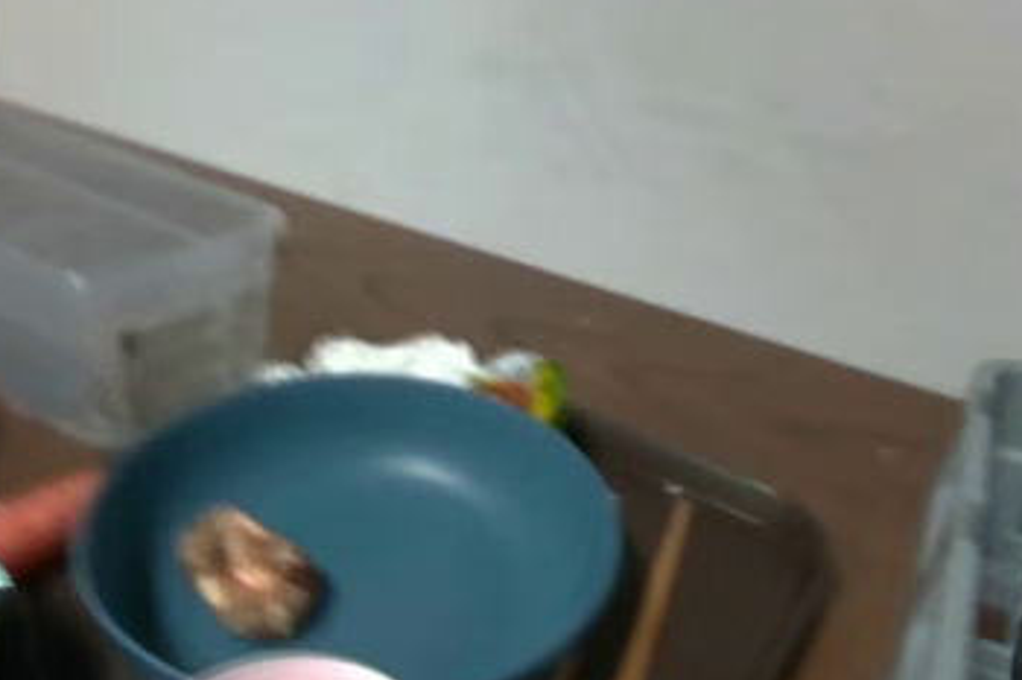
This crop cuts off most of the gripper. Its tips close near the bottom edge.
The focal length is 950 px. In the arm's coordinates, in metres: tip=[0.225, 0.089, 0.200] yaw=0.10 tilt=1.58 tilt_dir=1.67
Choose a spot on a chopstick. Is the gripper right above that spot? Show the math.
Chopstick: at (664, 573)
Where the gripper would land: below the picture
Gap right in the picture ≈ 0.070 m
Gap up in the picture ≈ 0.265 m
Picture right, in the arm's axes = (cos(yaw), sin(yaw)) = (cos(0.10), sin(0.10)) = (0.995, 0.100)
Picture up, in the arm's axes = (-sin(yaw), cos(yaw)) = (-0.100, 0.995)
Move = gap right · picture right + gap up · picture up = 0.070 · (0.995, 0.100) + 0.265 · (-0.100, 0.995) = (0.043, 0.271) m
New position = tip + move = (0.225, 0.089) + (0.043, 0.271) = (0.268, 0.360) m
Length of the move = √(0.043² + 0.271²) = 0.274 m
Lined up (within 0.02 m)? 0.274 ≥ 0.02, so no
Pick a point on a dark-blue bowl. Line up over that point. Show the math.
Dark-blue bowl: at (436, 497)
Where the gripper would land: below the picture
Gap right in the picture ≈ -0.034 m
Gap up in the picture ≈ 0.296 m
Picture right, in the arm's axes = (cos(yaw), sin(yaw)) = (cos(0.10), sin(0.10)) = (0.995, 0.100)
Picture up, in the arm's axes = (-sin(yaw), cos(yaw)) = (-0.100, 0.995)
Move = gap right · picture right + gap up · picture up = -0.034 · (0.995, 0.100) + 0.296 · (-0.100, 0.995) = (-0.063, 0.291) m
New position = tip + move = (0.225, 0.089) + (-0.063, 0.291) = (0.162, 0.380) m
Length of the move = √((-0.063)² + 0.291²) = 0.298 m
Lined up to begin with (within 0.02 m)? 0.298 ≥ 0.02, so no
